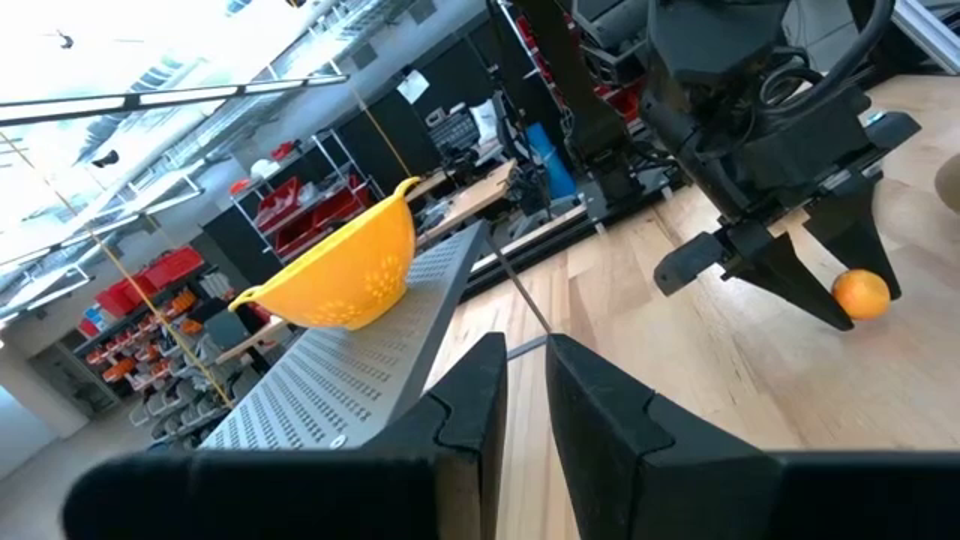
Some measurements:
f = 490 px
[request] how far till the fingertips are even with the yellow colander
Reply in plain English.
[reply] The forward distance from the fingertips along the tool axis to the yellow colander is 23.9 cm.
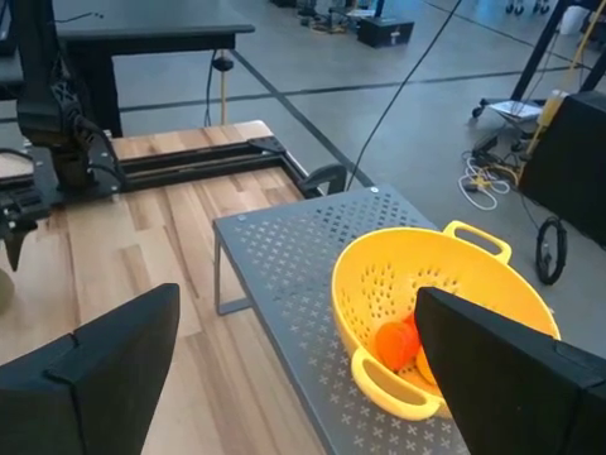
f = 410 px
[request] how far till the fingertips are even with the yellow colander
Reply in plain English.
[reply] The forward distance from the fingertips along the tool axis to the yellow colander is 21.9 cm.
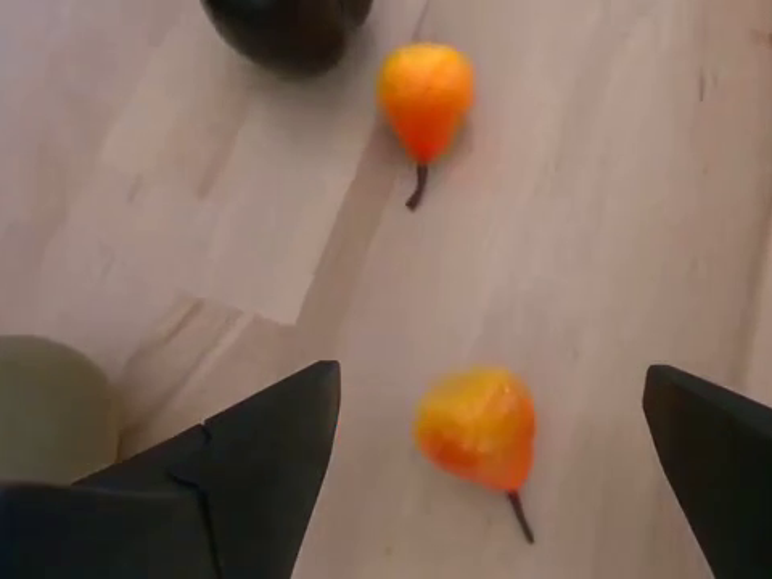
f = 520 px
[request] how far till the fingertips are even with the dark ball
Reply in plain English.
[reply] The forward distance from the fingertips along the tool axis to the dark ball is 8.5 cm.
